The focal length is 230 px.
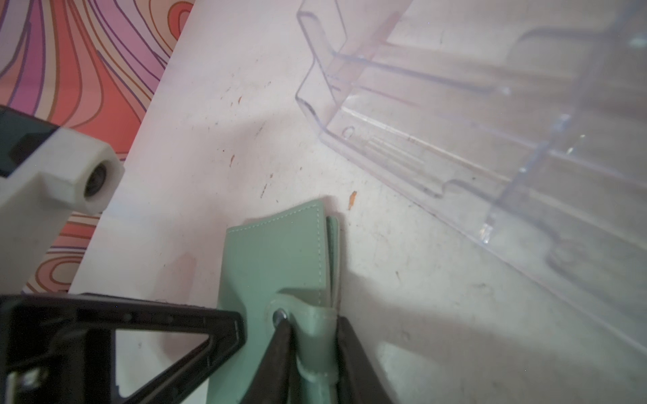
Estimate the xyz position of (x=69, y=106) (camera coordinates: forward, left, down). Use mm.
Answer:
(373, 398, -148)

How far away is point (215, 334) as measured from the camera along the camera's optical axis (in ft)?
0.342

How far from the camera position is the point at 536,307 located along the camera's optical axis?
0.227 ft

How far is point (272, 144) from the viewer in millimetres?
169

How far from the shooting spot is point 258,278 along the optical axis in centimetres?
11.6

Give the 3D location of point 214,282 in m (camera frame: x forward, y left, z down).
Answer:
(0.160, 0.068, 0.053)

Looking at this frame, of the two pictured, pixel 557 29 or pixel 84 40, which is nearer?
pixel 557 29

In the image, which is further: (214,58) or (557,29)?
(214,58)

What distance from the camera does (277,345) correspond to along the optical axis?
0.250 feet

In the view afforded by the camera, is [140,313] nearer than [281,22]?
Yes

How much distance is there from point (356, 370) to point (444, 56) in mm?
133

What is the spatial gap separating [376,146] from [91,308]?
0.135 meters

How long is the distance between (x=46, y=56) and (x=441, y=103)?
21.87 inches

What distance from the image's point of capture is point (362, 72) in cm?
13.9

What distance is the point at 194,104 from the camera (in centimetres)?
28.5

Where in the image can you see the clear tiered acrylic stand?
(490, 122)

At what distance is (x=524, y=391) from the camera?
2.59 inches

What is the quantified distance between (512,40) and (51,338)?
0.666ft
